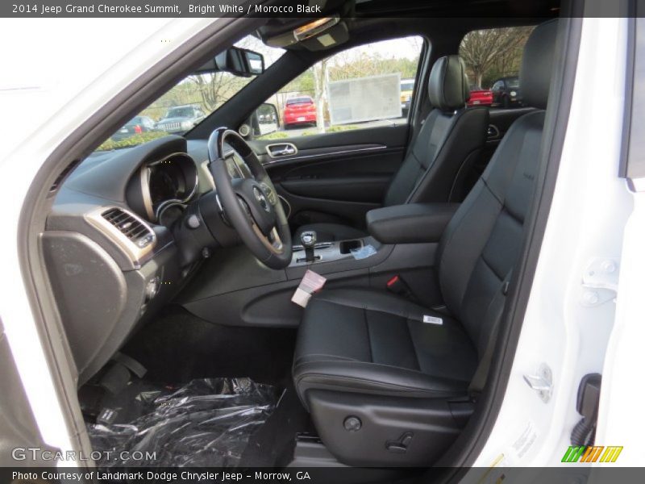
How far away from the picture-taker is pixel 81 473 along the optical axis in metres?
0.99

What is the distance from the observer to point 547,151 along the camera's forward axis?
81 cm

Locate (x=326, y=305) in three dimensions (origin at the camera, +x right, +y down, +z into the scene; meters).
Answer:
(0.01, 0.21, 1.56)

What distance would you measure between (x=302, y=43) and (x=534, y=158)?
1557 mm

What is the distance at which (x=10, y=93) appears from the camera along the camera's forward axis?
0.80 meters

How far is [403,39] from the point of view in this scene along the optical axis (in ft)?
9.00

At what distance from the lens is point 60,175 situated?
898 mm

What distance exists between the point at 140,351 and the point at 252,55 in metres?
1.61

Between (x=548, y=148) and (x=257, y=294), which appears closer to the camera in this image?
(x=548, y=148)

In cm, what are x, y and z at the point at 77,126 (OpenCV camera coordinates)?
(-42, -20, 81)

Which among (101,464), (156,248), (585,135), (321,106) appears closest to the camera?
(585,135)

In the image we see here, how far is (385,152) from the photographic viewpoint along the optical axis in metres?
3.01

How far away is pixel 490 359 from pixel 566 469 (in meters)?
0.27

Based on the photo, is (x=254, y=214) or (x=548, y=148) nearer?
(x=548, y=148)

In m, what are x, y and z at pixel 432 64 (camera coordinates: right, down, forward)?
(0.65, -1.05, 2.77)

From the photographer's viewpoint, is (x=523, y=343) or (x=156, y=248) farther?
(x=156, y=248)

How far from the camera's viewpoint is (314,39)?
240cm

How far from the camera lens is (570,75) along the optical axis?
0.75m

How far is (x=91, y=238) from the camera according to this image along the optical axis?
104 cm

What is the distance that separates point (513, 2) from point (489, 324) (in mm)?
2207

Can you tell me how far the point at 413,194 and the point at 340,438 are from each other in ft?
4.17

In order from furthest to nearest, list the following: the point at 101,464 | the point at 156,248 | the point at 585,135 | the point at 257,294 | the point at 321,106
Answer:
the point at 321,106, the point at 257,294, the point at 101,464, the point at 156,248, the point at 585,135

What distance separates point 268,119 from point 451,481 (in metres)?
2.26
